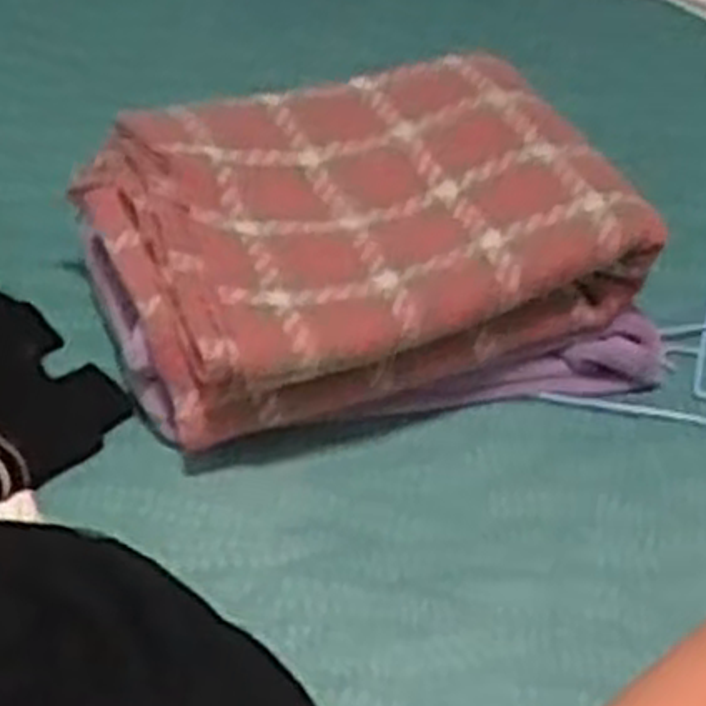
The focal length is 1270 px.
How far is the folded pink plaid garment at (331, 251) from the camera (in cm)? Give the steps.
Endpoints: (96, 301), (649, 202)
Actual size ≈ 37.4 cm
Apparent size = √((649 − 96)² + (301 − 202)²) = 562 px
Depth = focal length × actual size / apparent size = 1270 × 37.4 / 562 = 84.5 cm
